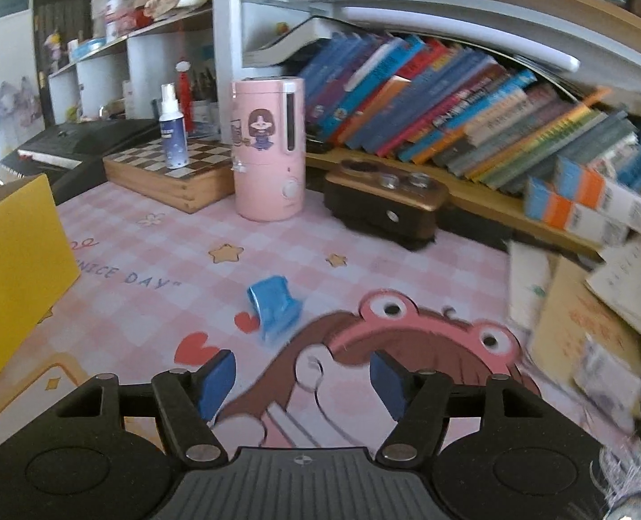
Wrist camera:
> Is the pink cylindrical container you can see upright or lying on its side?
The pink container is standing upright.
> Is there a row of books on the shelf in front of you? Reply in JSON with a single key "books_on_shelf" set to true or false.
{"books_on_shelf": true}
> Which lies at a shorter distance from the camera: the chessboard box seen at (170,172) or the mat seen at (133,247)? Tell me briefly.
It looks like the mat is nearer.
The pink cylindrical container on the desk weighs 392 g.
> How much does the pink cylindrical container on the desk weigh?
It weighs 392 g.
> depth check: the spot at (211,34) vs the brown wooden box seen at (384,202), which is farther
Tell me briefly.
The spot at (211,34) is the farther one.
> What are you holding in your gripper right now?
Your gripper is empty and isn't holding anything.
